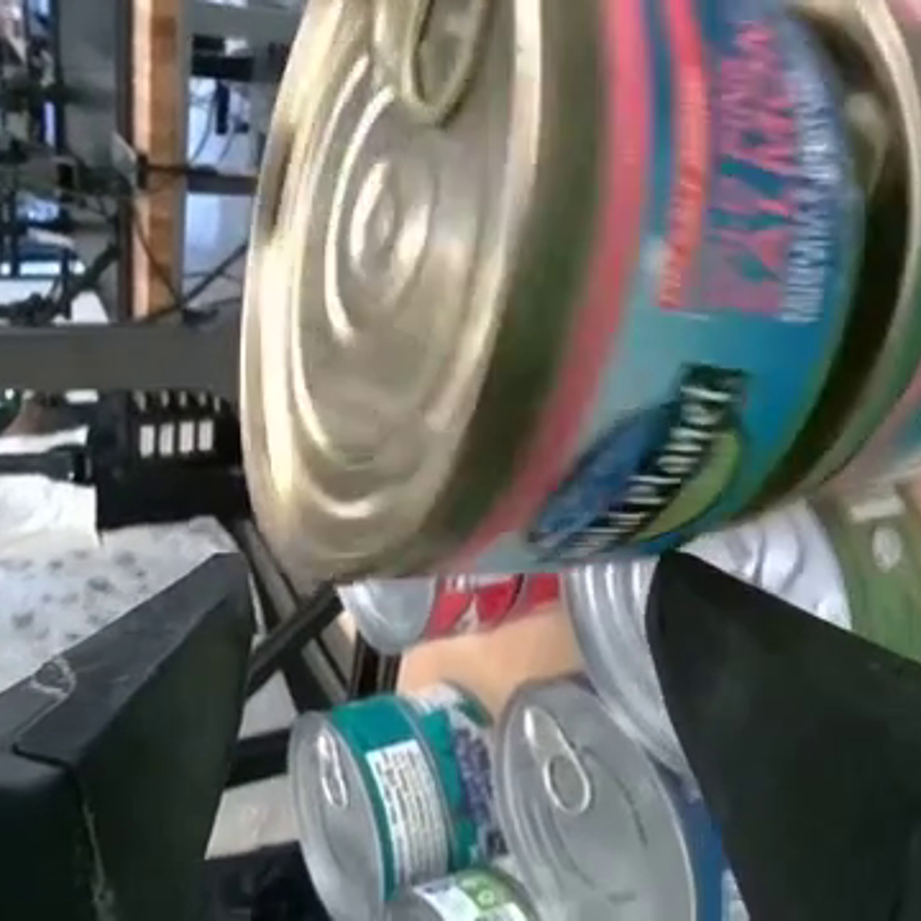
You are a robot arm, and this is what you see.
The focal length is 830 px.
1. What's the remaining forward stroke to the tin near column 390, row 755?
15.5 cm.
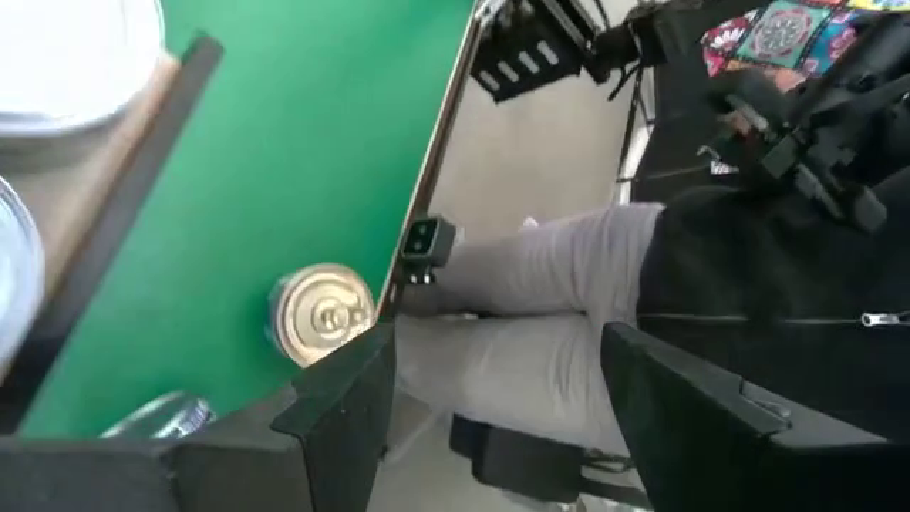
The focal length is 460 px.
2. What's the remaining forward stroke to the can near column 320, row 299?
23.1 cm.
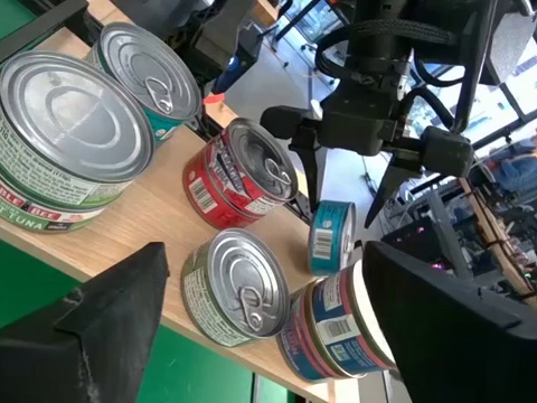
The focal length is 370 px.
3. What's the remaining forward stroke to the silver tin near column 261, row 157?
21.6 cm.
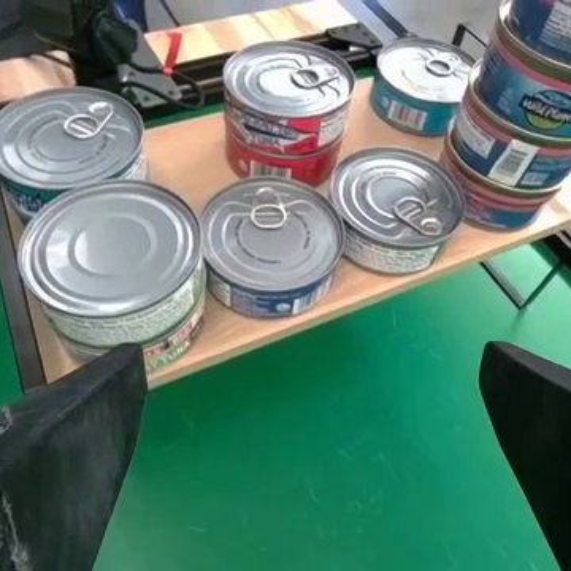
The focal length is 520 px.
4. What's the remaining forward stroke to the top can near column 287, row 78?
26.3 cm.
